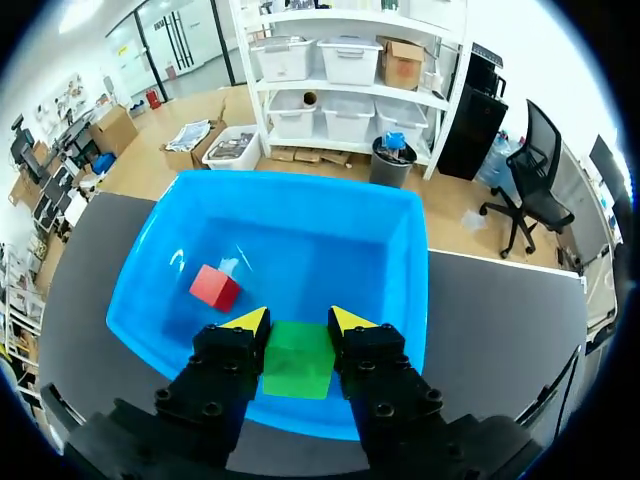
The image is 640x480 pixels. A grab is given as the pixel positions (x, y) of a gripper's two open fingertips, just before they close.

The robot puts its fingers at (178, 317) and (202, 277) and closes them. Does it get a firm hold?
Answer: No

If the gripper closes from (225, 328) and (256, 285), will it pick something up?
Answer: No

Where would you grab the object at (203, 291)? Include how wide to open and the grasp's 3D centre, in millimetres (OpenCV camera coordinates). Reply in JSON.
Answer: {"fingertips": [[202, 321], [237, 261]], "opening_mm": 67, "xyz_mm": [-81, 53, 176]}

